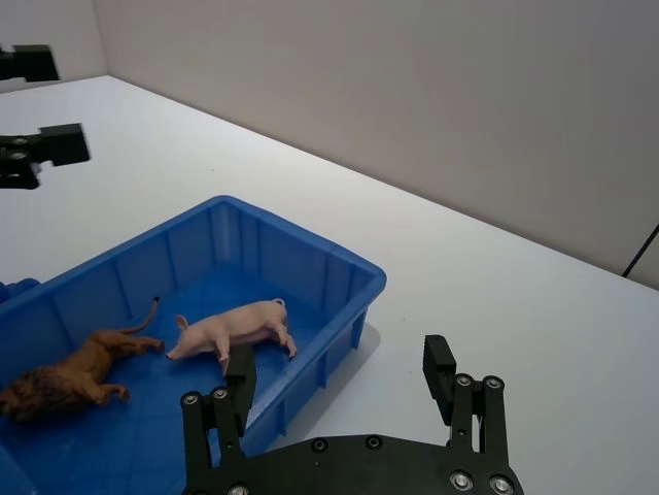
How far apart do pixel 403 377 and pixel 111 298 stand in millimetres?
233

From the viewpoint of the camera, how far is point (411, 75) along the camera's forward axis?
1.621 feet

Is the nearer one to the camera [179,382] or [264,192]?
[179,382]

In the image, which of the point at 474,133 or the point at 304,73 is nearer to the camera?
the point at 474,133

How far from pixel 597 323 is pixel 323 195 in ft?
1.087

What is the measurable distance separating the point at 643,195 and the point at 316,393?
38.1 cm

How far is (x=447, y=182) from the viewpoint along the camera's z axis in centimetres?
53.0

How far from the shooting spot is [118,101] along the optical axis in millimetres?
709

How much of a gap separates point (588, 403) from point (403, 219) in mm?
267

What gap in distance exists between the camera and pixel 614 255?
44.9 centimetres

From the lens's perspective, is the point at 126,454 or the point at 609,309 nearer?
the point at 126,454

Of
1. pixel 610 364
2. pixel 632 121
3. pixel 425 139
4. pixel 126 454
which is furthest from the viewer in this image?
pixel 425 139

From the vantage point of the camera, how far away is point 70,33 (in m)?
0.730

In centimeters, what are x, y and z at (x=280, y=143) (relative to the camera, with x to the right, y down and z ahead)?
(-7.4, -16.3, 63.6)

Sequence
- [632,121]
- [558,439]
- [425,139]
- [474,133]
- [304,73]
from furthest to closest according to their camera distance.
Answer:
[304,73] > [425,139] > [474,133] > [632,121] > [558,439]

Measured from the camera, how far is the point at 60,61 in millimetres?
739

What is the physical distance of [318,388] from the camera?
305 millimetres

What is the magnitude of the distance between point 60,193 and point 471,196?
0.510 metres

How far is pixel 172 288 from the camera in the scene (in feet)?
1.170

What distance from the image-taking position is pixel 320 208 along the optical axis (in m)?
0.504

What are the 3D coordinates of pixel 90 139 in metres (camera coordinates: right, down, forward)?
(-0.352, -0.160, 0.596)

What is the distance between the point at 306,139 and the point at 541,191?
1.121 ft

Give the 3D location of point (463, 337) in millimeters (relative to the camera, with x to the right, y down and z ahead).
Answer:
(121, 80, 359)
